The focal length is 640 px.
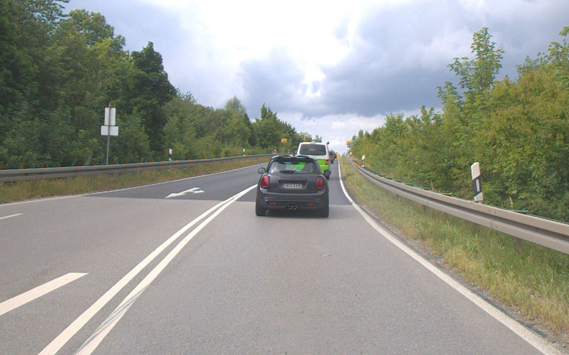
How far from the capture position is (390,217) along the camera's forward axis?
14.7 m

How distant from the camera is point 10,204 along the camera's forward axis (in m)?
17.2

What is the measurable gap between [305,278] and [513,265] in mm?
2517

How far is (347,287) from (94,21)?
1724 inches

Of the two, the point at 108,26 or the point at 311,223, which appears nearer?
the point at 311,223

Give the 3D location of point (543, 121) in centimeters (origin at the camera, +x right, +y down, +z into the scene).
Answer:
(487, -100, 1187)

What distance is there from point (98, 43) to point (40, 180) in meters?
27.5

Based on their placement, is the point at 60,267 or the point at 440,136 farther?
the point at 440,136

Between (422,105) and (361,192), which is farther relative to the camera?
(422,105)

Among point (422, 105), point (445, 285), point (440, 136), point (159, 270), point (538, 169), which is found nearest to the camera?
point (445, 285)

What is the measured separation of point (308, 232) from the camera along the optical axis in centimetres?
1225

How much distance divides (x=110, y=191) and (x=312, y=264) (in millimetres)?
14057

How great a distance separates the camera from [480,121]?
647 inches

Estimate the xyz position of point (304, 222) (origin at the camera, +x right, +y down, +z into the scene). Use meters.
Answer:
(0.44, 0.93, 14.14)

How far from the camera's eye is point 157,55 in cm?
3662

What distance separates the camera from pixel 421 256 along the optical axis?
9.50 metres

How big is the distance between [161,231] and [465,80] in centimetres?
1117

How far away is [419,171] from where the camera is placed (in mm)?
23244

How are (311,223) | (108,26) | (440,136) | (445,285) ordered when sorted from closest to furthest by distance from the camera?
(445,285), (311,223), (440,136), (108,26)

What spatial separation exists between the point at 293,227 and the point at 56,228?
4.56m

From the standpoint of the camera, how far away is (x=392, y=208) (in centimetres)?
1587

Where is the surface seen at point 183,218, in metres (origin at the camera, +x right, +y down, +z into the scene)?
(-2.22, 0.87, 14.34)

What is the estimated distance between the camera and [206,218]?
14.6m
